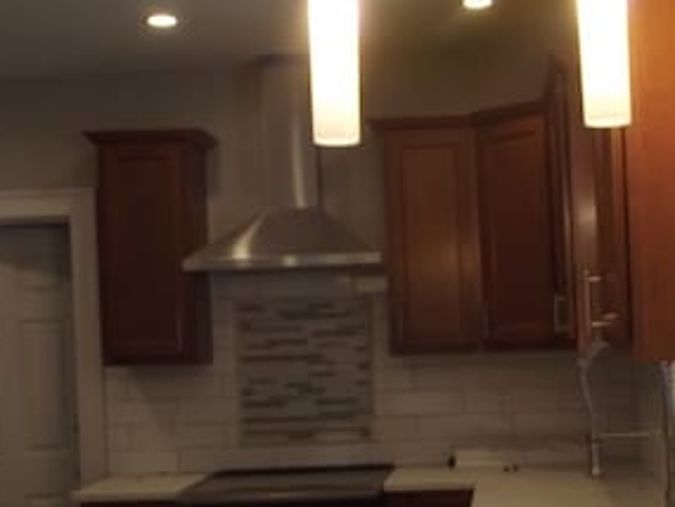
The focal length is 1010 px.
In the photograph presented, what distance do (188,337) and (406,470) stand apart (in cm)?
107

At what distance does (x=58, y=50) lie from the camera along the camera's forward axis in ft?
14.4

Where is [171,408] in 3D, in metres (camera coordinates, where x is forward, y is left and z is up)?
(4.57, 0.72, -0.69)

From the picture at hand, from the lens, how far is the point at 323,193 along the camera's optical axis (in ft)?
14.7

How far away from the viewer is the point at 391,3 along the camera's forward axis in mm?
3847

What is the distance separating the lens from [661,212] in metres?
1.73

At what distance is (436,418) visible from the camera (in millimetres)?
4391

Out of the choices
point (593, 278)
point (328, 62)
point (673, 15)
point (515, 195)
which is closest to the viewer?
point (328, 62)

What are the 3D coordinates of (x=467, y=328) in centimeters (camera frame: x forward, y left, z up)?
(419, -54, -31)

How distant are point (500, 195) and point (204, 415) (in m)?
1.63

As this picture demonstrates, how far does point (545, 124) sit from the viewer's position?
3.85 m

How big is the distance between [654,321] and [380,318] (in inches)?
110

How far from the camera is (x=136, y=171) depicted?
440cm

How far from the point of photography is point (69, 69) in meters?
4.66

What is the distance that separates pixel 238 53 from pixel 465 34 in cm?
97

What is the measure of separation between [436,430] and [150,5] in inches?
81.2

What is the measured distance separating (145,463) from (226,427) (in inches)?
15.0

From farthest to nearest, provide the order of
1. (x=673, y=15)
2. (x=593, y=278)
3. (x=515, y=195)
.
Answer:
1. (x=515, y=195)
2. (x=593, y=278)
3. (x=673, y=15)

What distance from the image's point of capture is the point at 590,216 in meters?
2.42

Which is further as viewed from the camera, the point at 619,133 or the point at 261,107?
the point at 261,107

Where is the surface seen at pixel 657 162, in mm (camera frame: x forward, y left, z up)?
(1735, -562, 162)

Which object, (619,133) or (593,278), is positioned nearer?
(619,133)

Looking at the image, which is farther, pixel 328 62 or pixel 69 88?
pixel 69 88
